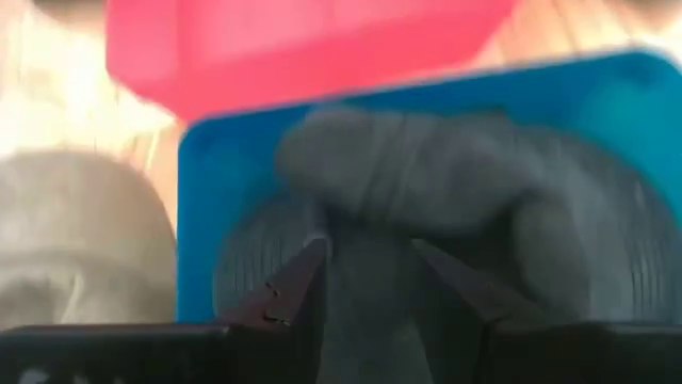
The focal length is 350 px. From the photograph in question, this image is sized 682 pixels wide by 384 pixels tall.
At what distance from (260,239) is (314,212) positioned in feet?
0.120

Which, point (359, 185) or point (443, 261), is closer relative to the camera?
point (443, 261)

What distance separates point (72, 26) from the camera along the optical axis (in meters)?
0.309

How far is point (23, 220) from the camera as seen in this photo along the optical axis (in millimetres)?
210

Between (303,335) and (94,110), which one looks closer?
(303,335)

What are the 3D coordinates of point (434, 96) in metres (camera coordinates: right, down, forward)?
(0.049, -0.050, 0.177)

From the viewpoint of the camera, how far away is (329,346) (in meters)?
0.140

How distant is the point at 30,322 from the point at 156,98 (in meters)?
0.142

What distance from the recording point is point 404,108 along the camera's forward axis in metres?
0.181

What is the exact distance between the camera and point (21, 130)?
28.2 centimetres

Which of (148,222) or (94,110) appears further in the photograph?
(94,110)

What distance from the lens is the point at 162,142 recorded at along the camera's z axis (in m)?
0.264

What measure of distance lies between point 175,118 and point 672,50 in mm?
364

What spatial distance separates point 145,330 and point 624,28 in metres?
0.339

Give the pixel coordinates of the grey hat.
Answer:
(367,213)

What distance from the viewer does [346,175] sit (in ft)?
0.482

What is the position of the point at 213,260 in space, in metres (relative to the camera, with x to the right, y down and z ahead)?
(-0.069, 0.036, 0.190)

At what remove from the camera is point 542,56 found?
248 millimetres
